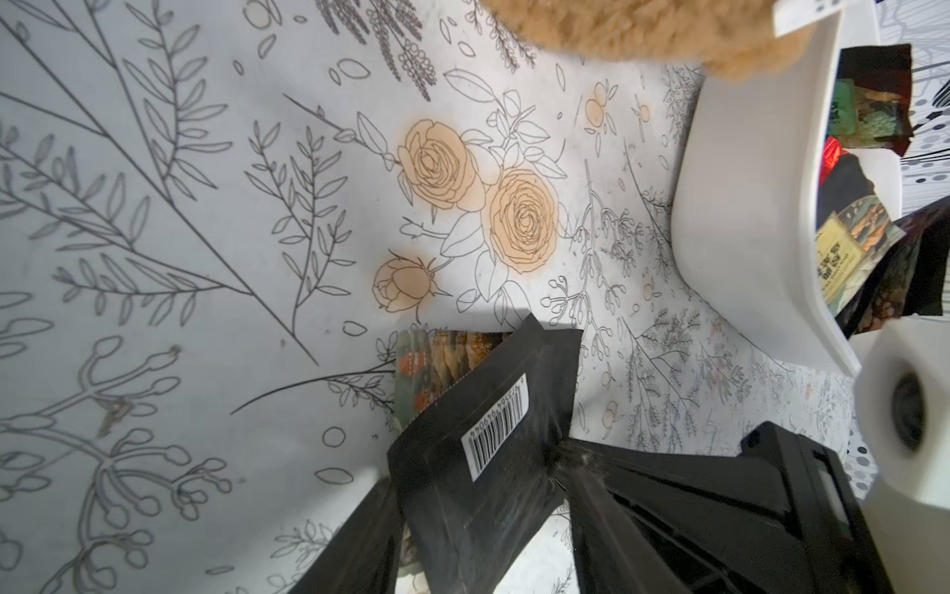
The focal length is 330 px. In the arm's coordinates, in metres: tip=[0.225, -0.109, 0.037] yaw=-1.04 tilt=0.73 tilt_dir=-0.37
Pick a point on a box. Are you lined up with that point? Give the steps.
Box: pixel (745, 206)
Where the gripper would land if lowered vertically: (464, 474)
Error right in the picture ≈ 0.137 m
Error up in the picture ≈ 0.088 m
Picture right, in the arm's axes = (cos(yaw), sin(yaw)) = (cos(-1.04), sin(-1.04)) = (0.506, -0.862)
Picture up, in the arm's axes = (-sin(yaw), cos(yaw)) = (0.862, 0.506)
Move = error right × picture right + error up × picture up = 0.137 × (0.506, -0.862) + 0.088 × (0.862, 0.506) = (0.145, -0.074) m
Goal = tip + move = (0.225, -0.109) + (0.145, -0.074) = (0.370, -0.183) m
Length of the move = √(0.145² + (-0.074)²) = 0.163 m
Lined up (within 0.02 m)? 0.163 ≥ 0.02, so no
